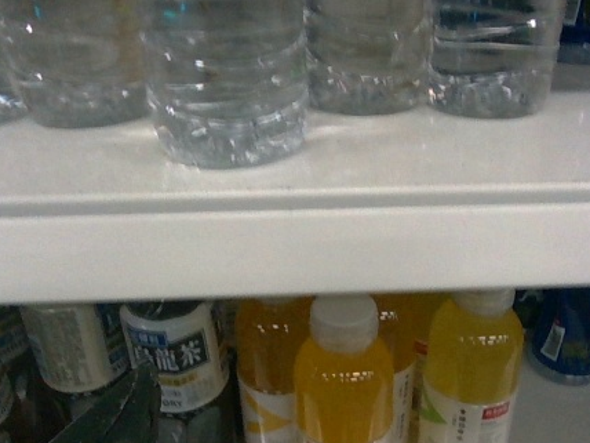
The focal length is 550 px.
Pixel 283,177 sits 20.4cm from the camera.
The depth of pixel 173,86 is 20.6cm.
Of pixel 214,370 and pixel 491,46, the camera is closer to pixel 491,46.
